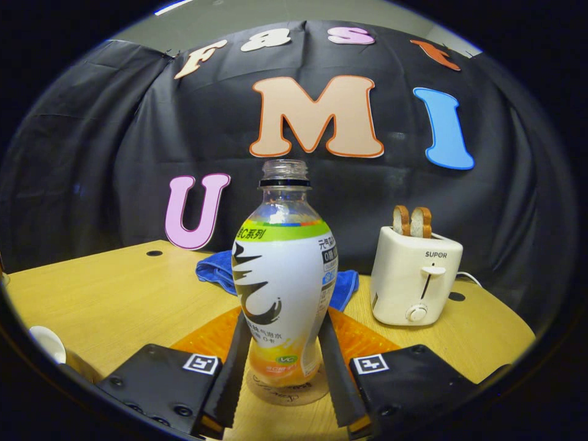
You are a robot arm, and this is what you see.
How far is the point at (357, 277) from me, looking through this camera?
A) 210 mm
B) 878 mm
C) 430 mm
C

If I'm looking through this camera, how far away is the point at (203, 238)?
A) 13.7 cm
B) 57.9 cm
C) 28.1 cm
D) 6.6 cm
B

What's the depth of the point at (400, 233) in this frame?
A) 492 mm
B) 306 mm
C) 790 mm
B

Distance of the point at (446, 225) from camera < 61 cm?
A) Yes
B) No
A

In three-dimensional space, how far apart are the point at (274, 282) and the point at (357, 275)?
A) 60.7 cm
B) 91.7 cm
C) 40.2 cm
C

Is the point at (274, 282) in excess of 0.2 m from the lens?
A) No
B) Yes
A

